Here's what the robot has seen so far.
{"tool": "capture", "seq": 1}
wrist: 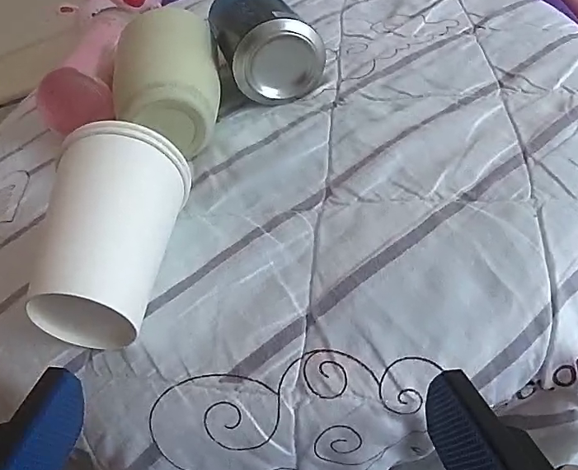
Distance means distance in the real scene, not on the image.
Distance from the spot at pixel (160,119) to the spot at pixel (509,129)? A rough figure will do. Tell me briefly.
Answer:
Estimated: 20cm.
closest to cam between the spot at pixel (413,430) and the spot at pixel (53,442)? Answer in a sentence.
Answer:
It's the spot at pixel (53,442).
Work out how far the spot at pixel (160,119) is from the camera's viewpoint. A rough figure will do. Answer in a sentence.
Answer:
I'd say 29cm.
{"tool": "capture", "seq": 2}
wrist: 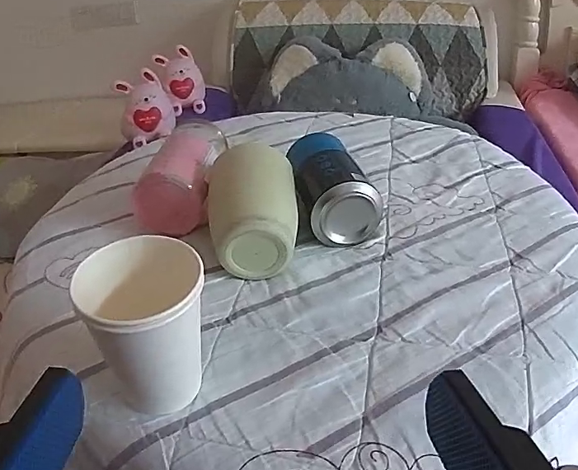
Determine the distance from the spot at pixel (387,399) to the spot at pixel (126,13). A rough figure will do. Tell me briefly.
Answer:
Around 157cm.
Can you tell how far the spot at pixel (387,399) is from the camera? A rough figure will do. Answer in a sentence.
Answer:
The depth is 29cm.
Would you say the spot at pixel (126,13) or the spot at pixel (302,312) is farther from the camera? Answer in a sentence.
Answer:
I think the spot at pixel (126,13).
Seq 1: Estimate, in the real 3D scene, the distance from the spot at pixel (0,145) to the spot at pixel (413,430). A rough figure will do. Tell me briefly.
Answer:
Roughly 42cm.
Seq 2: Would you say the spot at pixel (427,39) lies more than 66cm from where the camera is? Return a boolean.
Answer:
True
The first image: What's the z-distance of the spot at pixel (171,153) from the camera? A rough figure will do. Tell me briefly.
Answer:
Somewhere near 24cm.
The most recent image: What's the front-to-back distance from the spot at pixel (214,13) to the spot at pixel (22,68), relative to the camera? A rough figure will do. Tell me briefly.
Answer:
About 22cm further away.
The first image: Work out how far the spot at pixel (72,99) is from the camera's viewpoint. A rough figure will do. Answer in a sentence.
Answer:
The depth is 35cm.
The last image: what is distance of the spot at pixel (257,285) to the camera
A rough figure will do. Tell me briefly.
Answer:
Approximately 40cm.
